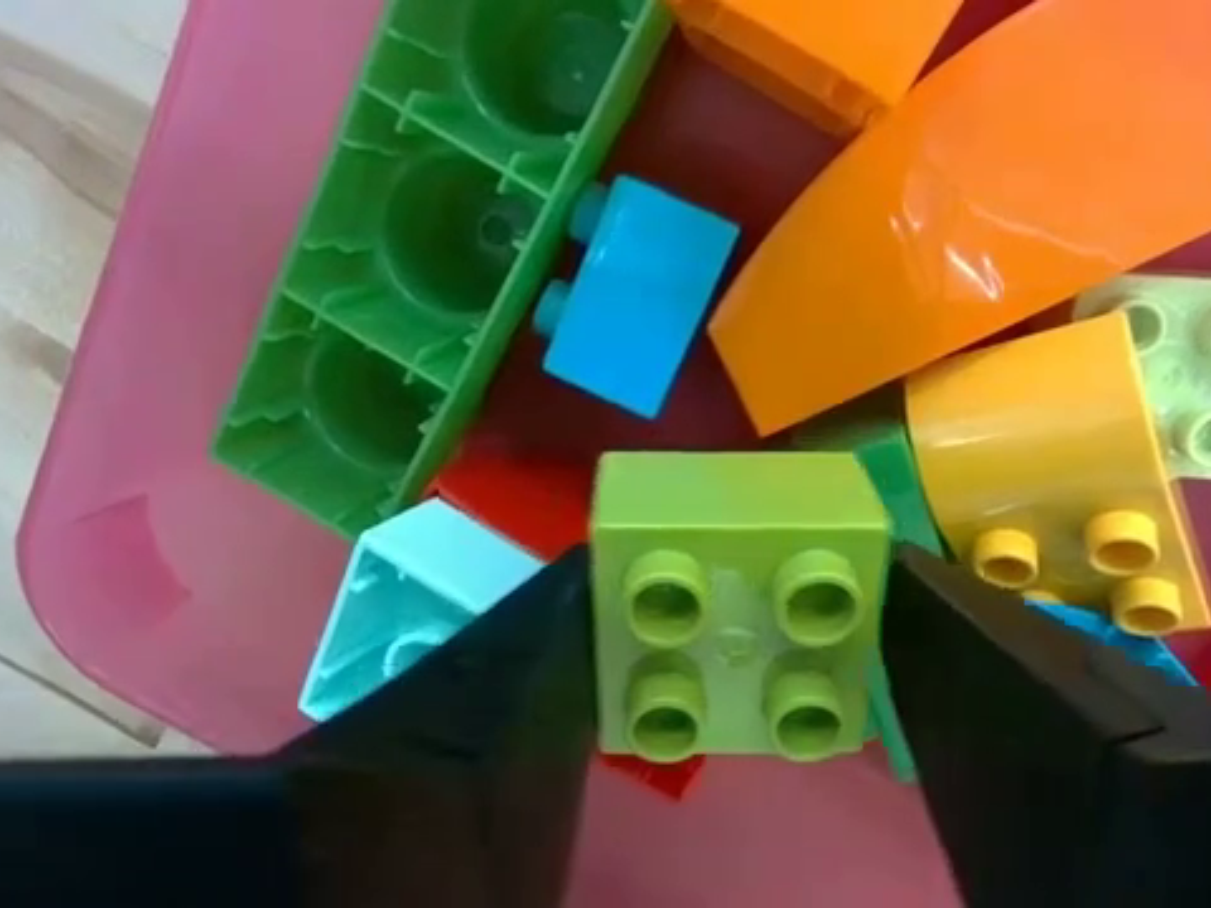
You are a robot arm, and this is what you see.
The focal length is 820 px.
Turn the image a quarter turn anticlockwise: which of the light blue block at [621, 319] or the yellow rounded block at [1053, 495] is then nearer the left-hand edge?
[a] the light blue block
[b] the yellow rounded block
a
If x-coordinates increased from the right edge toward the left edge, would the light blue block at [621, 319] have a higher x-coordinate than the yellow rounded block at [1053, 495]?
[a] no
[b] yes
b
If this photo were printed on thin paper and held up to a light, would the yellow rounded block at [1053, 495] look to the left or right of the light blue block at [621, 319] when seen from the front?
[a] left
[b] right
b
